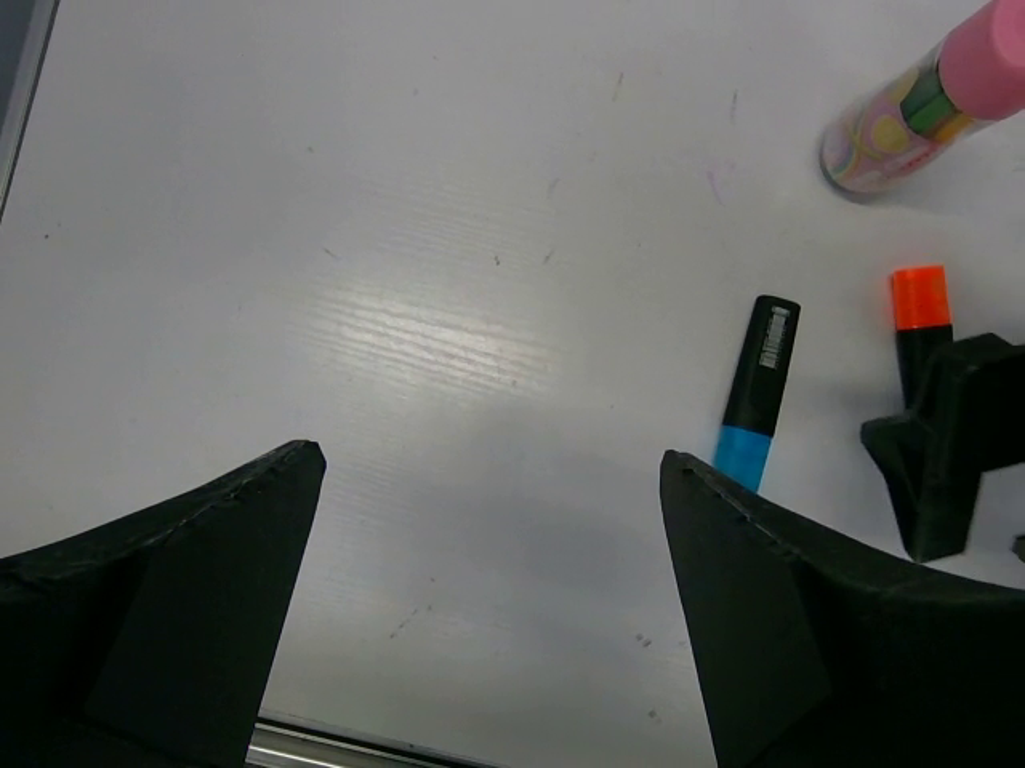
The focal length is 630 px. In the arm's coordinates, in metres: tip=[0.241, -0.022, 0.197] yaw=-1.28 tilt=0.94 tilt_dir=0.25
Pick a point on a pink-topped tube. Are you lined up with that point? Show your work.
Pink-topped tube: at (966, 87)
Spot straight below the gripper: (485, 441)
Error right in the picture ≈ 0.185 m
Error up in the picture ≈ 0.140 m
Picture right, in the arm's axes = (cos(yaw), sin(yaw)) = (cos(-1.28), sin(-1.28)) = (0.287, -0.958)
Picture up, in the arm's axes = (-sin(yaw), cos(yaw)) = (0.958, 0.287)
Move = error right · picture right + error up · picture up = 0.185 · (0.287, -0.958) + 0.140 · (0.958, 0.287) = (0.187, -0.137) m
Target = tip + move = (0.241, -0.022) + (0.187, -0.137) = (0.428, -0.159) m
Distance to move = √(0.187² + (-0.137)²) = 0.232 m
Lined up (within 0.02 m)? 0.232 ≥ 0.02, so no
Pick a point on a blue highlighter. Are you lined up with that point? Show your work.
Blue highlighter: at (763, 367)
Spot straight below the gripper: (485, 441)
Error right in the picture ≈ 0.144 m
Error up in the picture ≈ 0.039 m
Picture right, in the arm's axes = (cos(yaw), sin(yaw)) = (cos(-1.28), sin(-1.28)) = (0.287, -0.958)
Picture up, in the arm's axes = (-sin(yaw), cos(yaw)) = (0.958, 0.287)
Move = error right · picture right + error up · picture up = 0.144 · (0.287, -0.958) + 0.039 · (0.958, 0.287) = (0.079, -0.127) m
Target = tip + move = (0.241, -0.022) + (0.079, -0.127) = (0.320, -0.149) m
Distance to move = √(0.079² + (-0.127)²) = 0.150 m
Lined up (within 0.02 m)? 0.150 ≥ 0.02, so no
